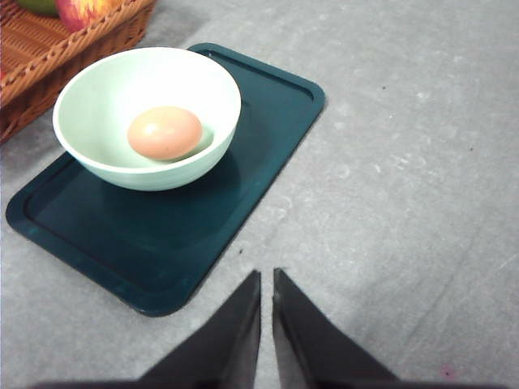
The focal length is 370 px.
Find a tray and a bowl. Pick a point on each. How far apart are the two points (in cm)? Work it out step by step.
Tray: at (244, 186), depth: about 30.7 cm
Bowl: at (93, 121), depth: about 29.4 cm
Difference in the image plane: about 13.0 cm
Depth difference = 30.7 - 29.4 = 1.3 cm
Distance = sqrt(difference in the image plane^2 + depth difference^2) = sqrt(13.0^2 + 1.3^2) = 13.1 cm
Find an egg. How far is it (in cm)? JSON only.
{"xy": [164, 132], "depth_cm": 28.2}
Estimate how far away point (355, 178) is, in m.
0.32
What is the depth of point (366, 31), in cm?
44.8
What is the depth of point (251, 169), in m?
0.32
